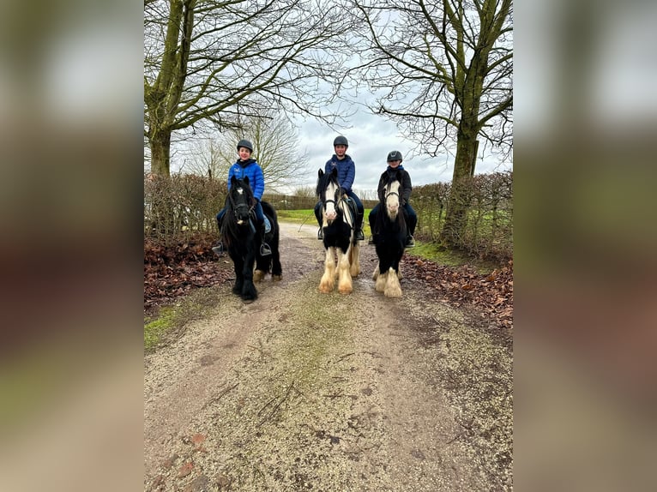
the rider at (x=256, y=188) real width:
0.4 m
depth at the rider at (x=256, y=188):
4.4 m
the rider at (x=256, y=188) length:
1.5 m
